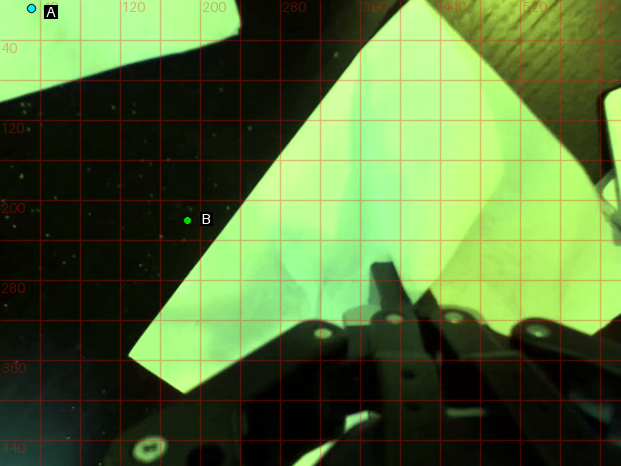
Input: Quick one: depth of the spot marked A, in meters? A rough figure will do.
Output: 0.15 m
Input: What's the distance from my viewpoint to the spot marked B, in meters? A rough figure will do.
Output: 0.19 m
